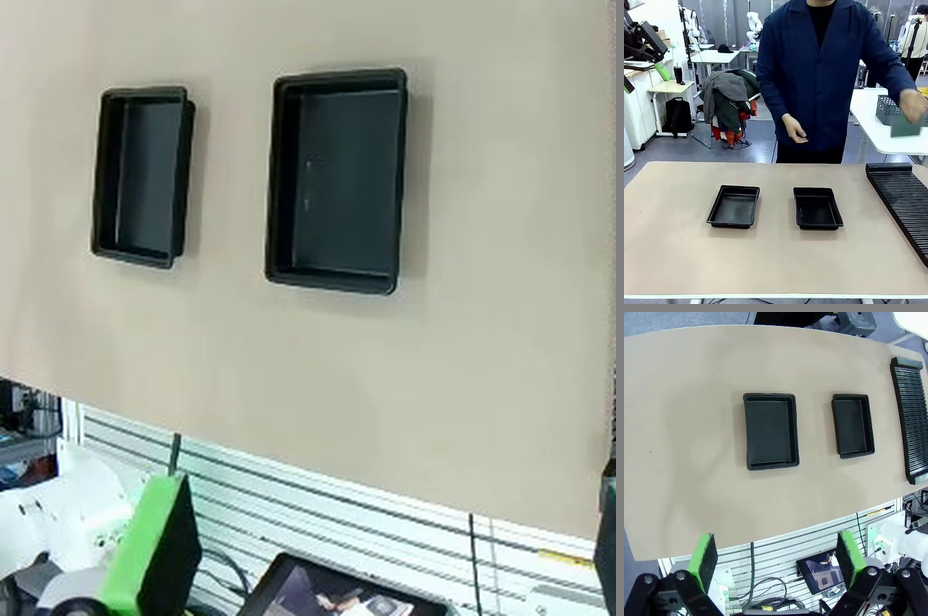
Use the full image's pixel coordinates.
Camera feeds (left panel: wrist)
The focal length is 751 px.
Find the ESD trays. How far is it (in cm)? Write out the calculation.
Location: (337, 179)
Opposite edges: (329, 289), (342, 73)
Size in pixels = √((342 - 329)² + (289 - 73)²) = 216 px
Real size ≈ 19.1 cm
Depth = focal length · real size / size in pixels = 751 · 19.1 / 216 = 66.4 cm
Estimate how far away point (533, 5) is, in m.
0.570
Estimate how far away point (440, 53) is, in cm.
61.7
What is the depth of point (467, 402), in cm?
62.7
